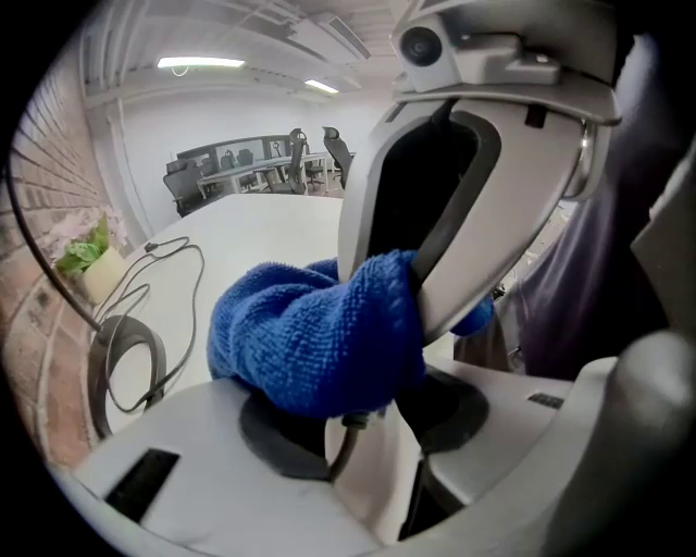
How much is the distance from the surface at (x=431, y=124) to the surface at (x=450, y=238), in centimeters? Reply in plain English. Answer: The distance from the surface at (x=431, y=124) to the surface at (x=450, y=238) is 6.9 centimeters.
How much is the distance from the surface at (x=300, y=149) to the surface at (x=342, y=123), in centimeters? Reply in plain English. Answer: The distance from the surface at (x=300, y=149) to the surface at (x=342, y=123) is 314.3 centimeters.
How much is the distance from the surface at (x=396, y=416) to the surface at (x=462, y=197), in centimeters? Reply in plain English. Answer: The distance from the surface at (x=396, y=416) to the surface at (x=462, y=197) is 13.2 centimeters.
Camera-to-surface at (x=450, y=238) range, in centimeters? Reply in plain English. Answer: From the lens, the surface at (x=450, y=238) is about 5.0 centimeters away.
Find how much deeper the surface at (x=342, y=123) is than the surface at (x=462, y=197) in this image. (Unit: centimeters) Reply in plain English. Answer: Measured from the camera, the surface at (x=342, y=123) sits behind the surface at (x=462, y=197) by 343.8 centimeters.
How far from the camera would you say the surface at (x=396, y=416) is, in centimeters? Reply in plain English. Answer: The surface at (x=396, y=416) has a depth from the camera of 8.9 centimeters.
